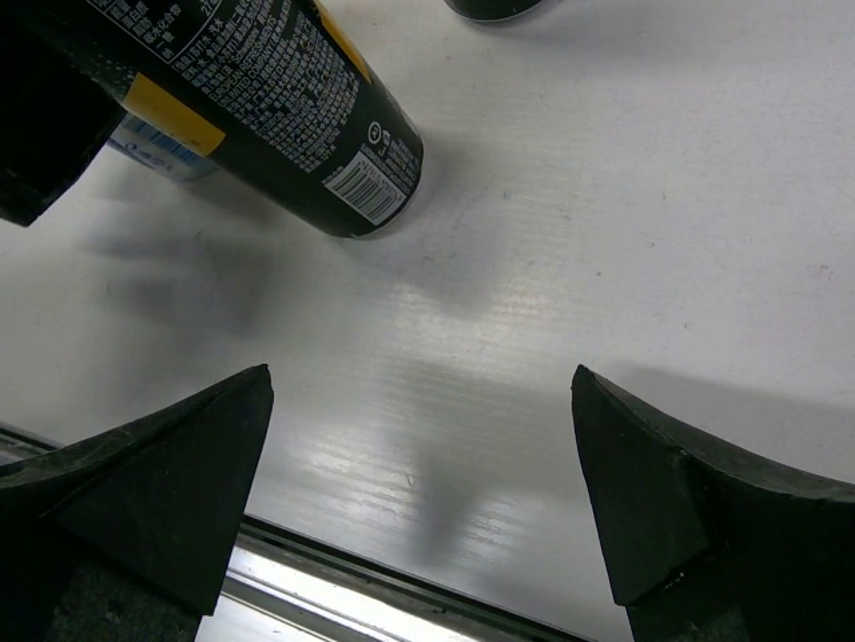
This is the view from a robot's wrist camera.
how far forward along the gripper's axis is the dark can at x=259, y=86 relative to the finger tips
Roughly 0.045 metres
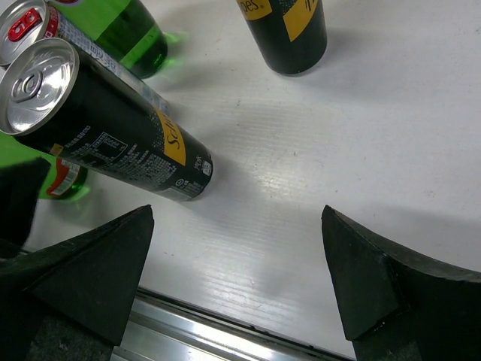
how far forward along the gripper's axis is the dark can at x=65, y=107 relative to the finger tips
Roughly 0.029 metres
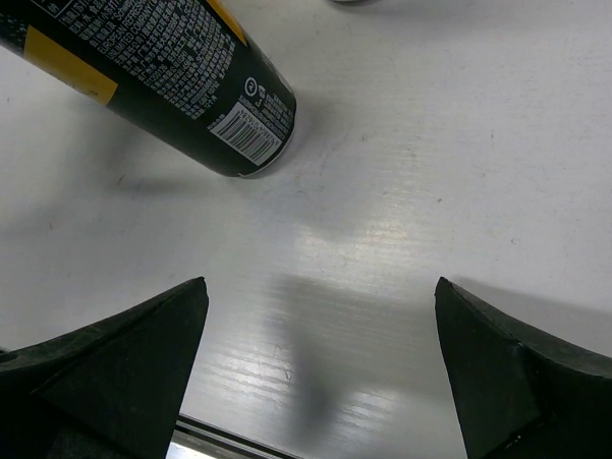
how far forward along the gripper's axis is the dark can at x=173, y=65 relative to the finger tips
Roughly 0.044 metres
